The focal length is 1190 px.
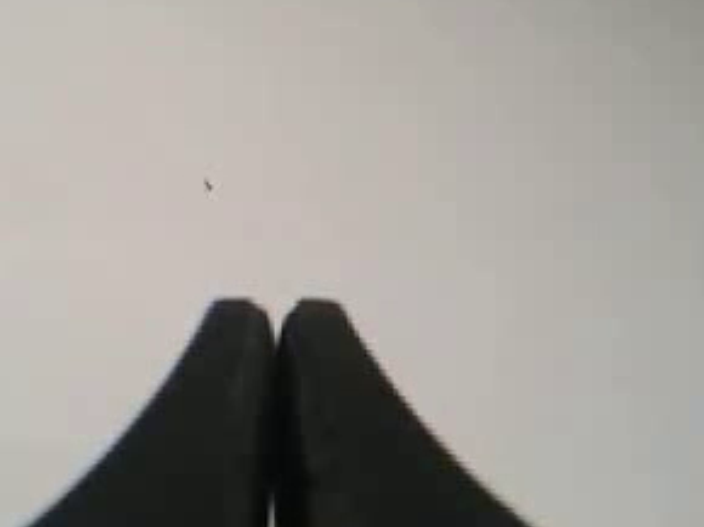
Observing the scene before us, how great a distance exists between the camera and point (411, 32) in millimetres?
523

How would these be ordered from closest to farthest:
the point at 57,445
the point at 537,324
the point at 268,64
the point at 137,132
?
the point at 57,445, the point at 537,324, the point at 137,132, the point at 268,64

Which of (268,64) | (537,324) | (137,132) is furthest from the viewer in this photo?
(268,64)

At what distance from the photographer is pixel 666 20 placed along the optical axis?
55.2cm

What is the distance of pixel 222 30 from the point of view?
0.51m

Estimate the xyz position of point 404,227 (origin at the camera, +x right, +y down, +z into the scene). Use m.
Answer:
(0.018, -0.013, 0.419)

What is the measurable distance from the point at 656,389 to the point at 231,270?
0.14 metres

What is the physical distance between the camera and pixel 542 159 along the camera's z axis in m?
0.46

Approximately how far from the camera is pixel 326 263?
0.40 meters

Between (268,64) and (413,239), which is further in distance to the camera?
(268,64)

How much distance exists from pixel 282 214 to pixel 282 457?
320mm

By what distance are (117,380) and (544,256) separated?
15.2 centimetres

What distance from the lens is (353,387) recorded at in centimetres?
9.8

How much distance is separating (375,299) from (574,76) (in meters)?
0.17

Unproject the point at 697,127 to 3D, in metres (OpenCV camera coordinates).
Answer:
(0.137, -0.055, 0.485)

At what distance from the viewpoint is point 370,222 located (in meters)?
0.42

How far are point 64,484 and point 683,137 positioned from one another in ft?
0.92

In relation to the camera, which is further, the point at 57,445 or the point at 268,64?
the point at 268,64

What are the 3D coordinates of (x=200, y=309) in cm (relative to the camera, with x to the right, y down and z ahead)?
(-4.8, 1.5, 37.8)

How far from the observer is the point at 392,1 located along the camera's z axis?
0.54 metres

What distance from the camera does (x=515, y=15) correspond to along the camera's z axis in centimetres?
54.3

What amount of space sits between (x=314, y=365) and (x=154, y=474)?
2.2 centimetres
